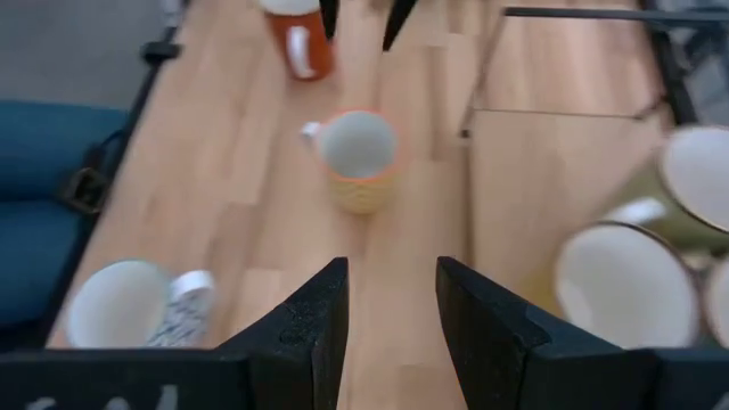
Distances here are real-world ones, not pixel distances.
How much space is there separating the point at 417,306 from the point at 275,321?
35.2 centimetres

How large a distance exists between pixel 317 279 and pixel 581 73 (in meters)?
0.584

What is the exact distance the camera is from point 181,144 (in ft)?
1.632

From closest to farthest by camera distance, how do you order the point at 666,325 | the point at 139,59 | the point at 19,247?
the point at 666,325 < the point at 19,247 < the point at 139,59

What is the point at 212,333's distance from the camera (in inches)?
15.59

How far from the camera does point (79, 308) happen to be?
305 millimetres

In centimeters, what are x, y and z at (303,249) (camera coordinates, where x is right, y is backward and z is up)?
(-6.7, -43.1, -4.9)

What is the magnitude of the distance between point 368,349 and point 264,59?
0.436 metres

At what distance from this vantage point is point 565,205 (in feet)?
1.286

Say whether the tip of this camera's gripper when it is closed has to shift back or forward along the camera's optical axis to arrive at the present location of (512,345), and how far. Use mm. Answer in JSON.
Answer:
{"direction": "back", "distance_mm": 46}

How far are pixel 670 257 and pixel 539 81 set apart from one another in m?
0.346

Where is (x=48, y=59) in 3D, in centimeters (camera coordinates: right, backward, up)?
(-108.3, -126.6, 51.3)

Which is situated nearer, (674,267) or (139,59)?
(674,267)

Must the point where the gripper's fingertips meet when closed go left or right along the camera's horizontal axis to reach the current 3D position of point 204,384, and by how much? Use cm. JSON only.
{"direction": "left", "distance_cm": 2.6}

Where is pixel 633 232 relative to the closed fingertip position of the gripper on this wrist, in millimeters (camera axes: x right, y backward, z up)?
(183, -150, 1)

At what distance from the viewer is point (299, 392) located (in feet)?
0.173

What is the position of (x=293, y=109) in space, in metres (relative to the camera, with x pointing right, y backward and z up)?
(-0.095, -0.515, 0.137)

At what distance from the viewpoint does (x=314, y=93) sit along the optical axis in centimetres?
52.5

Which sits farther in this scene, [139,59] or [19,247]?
[139,59]

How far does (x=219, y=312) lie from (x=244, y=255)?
68 millimetres

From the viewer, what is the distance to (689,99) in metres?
0.482

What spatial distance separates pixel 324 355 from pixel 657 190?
0.316 meters

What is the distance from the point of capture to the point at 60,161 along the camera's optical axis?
21.43 inches

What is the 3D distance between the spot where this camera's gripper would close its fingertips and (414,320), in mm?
306

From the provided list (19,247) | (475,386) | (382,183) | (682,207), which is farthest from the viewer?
(19,247)

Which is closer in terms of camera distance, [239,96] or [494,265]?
[494,265]

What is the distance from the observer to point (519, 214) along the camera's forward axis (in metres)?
0.390
